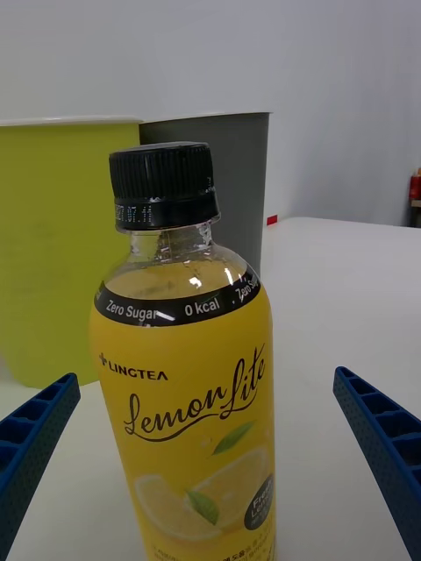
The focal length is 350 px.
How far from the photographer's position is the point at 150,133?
0.37m

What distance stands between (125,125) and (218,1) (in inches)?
16.46

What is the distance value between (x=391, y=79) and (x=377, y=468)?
1.25 meters

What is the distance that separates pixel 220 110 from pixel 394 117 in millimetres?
813

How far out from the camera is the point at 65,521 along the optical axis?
21.1cm

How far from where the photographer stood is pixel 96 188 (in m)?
0.27

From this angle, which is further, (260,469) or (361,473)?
(361,473)

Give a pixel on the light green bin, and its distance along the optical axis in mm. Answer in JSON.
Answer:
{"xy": [53, 237], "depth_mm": 270}

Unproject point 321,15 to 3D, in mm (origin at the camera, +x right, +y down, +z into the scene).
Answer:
(240, -570, 729)

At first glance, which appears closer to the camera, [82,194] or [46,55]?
[82,194]

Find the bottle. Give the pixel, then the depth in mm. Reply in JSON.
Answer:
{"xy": [186, 377], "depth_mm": 94}

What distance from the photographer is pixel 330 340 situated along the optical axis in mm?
365

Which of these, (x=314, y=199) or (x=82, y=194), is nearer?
(x=82, y=194)

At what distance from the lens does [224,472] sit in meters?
0.11

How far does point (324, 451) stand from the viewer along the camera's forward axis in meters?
0.24

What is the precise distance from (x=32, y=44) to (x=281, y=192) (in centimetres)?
54.2

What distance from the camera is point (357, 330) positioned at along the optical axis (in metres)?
0.38

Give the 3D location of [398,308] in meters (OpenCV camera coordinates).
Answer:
(0.230, 0.033, 0.415)

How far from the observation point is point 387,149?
1.13m
